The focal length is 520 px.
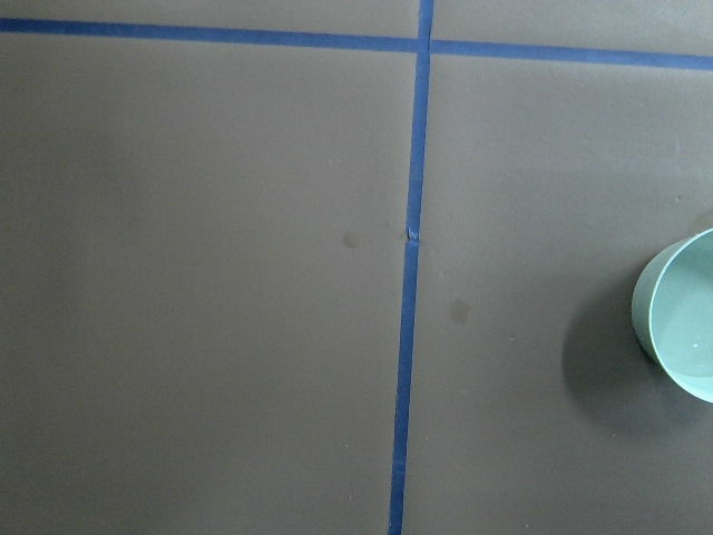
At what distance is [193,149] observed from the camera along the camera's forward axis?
36.4 centimetres

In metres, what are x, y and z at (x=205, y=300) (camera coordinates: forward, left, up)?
(0.369, 0.108, -0.021)

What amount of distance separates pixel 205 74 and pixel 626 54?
0.968 ft

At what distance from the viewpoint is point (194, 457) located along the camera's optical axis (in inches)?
14.76

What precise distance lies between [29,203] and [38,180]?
18mm

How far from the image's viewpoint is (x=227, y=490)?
376 mm

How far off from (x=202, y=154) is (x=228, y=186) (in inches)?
1.15

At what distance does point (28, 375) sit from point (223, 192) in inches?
7.58

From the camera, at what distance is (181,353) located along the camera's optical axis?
0.371 m

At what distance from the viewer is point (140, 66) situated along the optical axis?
1.184 feet

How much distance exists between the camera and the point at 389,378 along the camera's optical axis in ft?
1.225

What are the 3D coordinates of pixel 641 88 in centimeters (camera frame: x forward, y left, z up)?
(36.3, -20.0, 12.8)

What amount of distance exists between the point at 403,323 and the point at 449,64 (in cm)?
18.5

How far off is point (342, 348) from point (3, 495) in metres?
0.270

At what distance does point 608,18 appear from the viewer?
36.0cm

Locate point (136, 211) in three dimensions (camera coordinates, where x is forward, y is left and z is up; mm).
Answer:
(366, 156, 42)

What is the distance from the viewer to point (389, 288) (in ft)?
1.214

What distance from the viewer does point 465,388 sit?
0.374 meters
